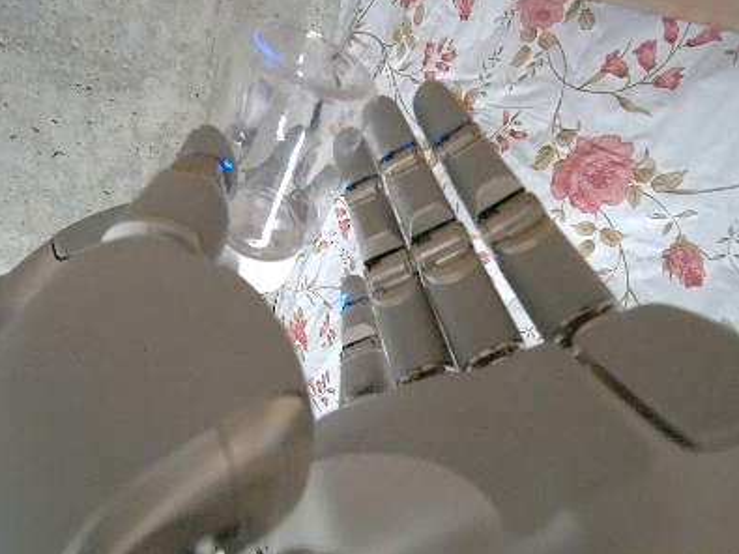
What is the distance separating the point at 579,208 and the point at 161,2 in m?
0.639

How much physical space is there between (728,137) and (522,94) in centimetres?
20.8

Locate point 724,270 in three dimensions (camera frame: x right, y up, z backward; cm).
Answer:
(33.4, 0.6, -41.5)

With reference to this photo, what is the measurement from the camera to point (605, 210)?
0.475 m

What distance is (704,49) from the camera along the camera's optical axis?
40.1 centimetres

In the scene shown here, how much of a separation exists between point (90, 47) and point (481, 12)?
547 mm

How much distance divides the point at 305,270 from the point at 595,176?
1.887 ft

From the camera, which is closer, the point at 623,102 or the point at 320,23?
the point at 623,102

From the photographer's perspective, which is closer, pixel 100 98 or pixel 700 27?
pixel 700 27

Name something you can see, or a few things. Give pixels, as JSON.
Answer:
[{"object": "clear medicine bottle", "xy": [281, 139]}]

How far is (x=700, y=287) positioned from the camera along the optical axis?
43.0 centimetres

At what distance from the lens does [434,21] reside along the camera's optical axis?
601 mm

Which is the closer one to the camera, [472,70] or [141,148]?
[472,70]

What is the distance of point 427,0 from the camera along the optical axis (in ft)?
1.979

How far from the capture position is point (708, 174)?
0.412 metres

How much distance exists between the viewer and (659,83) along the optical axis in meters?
0.428

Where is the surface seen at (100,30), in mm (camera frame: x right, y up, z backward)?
(-386, 323, -574)

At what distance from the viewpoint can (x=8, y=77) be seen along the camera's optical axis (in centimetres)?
53.2
